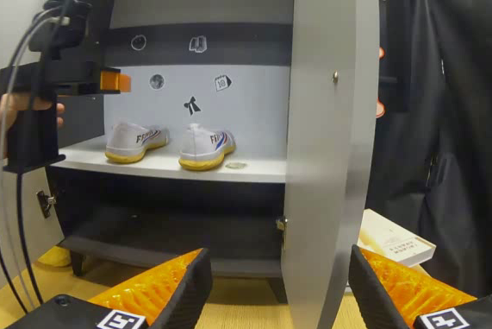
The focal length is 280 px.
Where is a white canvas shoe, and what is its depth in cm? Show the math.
Position in the image: (208, 145)
Edges: (182, 144), (225, 154)
Span in pixels = sqrt((225 - 182)^2 + (154 - 144)^2) = 44 px
Real span: about 7.1 cm
Distance from the camera = focal length * real span / span in pixels = 280 * 7.1 / 44 = 45.2 cm
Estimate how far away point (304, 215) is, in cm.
26.4
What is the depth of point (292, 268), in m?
0.321
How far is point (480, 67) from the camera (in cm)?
73.8
